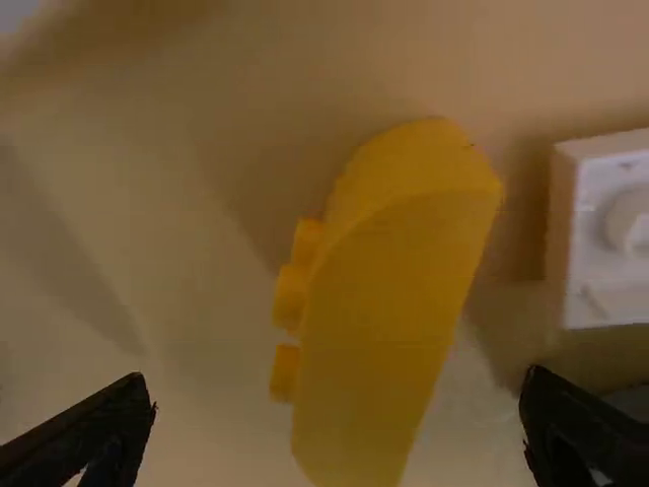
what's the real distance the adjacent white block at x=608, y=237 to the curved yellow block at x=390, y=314 4.1 cm
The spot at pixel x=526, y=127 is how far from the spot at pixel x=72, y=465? 9.7 cm
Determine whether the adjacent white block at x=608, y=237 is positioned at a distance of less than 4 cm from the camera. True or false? False
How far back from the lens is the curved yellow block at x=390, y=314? 5.2 cm
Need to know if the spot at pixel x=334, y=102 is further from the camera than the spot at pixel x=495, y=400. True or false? False
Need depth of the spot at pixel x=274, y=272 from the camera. 8.8 cm
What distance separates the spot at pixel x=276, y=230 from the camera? 8.3 cm
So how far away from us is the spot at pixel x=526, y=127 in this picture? 6.7 cm
